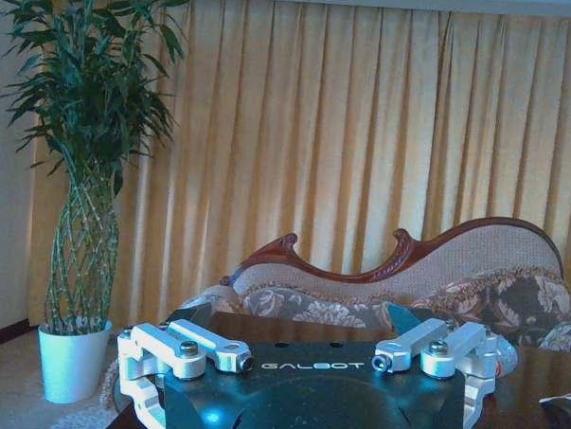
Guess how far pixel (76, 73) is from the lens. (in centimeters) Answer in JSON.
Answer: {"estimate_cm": 167}
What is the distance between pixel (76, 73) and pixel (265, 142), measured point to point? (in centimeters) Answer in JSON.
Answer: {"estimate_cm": 114}
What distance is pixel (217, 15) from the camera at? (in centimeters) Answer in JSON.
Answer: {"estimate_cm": 246}
